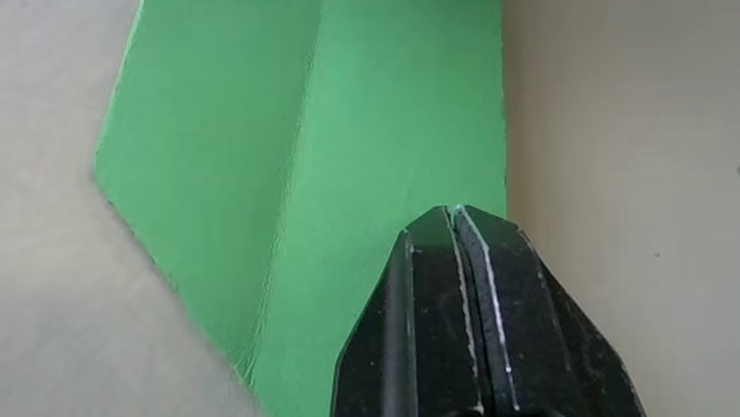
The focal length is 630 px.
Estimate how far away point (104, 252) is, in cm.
10.1
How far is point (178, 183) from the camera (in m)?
0.106
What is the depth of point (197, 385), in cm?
9.2
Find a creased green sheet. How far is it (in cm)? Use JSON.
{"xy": [309, 95], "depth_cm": 11.6}
